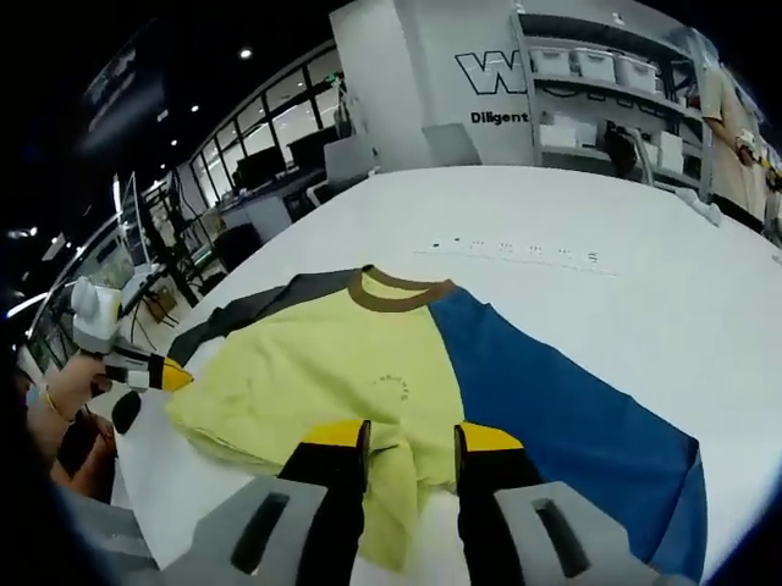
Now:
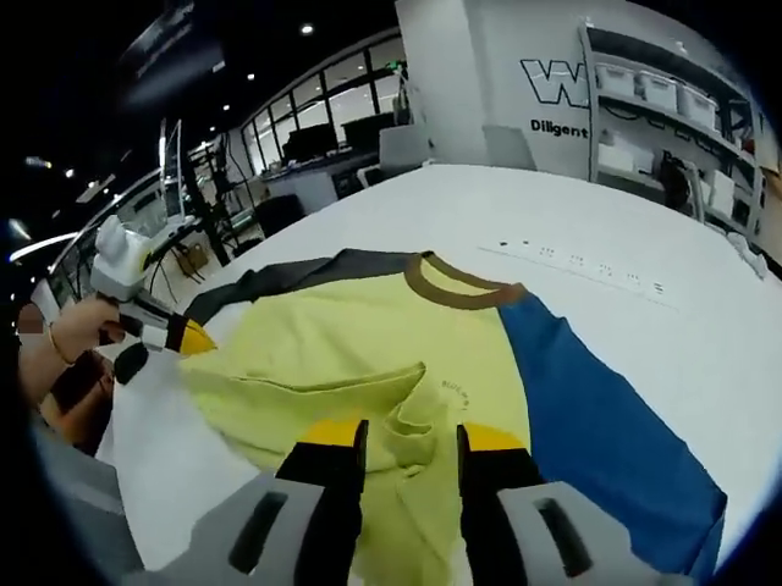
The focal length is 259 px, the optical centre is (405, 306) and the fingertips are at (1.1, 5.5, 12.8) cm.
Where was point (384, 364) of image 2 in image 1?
[340, 371]
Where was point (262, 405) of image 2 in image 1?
[246, 426]
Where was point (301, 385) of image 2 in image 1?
[276, 402]
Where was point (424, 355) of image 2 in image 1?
[371, 358]
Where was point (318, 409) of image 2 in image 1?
[295, 421]
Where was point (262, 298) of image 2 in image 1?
[233, 332]
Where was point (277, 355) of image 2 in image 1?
[253, 379]
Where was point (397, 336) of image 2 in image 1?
[346, 344]
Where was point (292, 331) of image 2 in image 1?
[262, 356]
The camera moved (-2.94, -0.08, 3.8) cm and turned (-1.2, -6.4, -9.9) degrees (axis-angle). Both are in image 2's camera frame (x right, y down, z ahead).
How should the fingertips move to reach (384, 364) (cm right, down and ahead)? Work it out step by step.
Match in image 1: (340, 371)
Lens distortion: too large to triangulate
Estimated depth ≈ 19.5 cm
Right of the camera ≈ -1.7 cm
Down from the camera ≈ 4.5 cm
From the fingertips = (right, down, depth) − fingertips = (-1.7, 4.5, 19.5) − (1.1, 5.5, 12.8) = (-2.8, -1.0, 6.7) cm
Between the fingers? no
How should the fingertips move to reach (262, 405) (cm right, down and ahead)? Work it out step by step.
Match in image 1: (246, 426)
Lens distortion: too large to triangulate
Estimated depth ≈ 16.7 cm
Right of the camera ≈ -11.1 cm
Down from the camera ≈ 7.7 cm
From the fingertips = (right, down, depth) − fingertips = (-11.1, 7.7, 16.7) − (1.1, 5.5, 12.8) = (-12.2, 2.2, 3.9) cm
Between the fingers? no
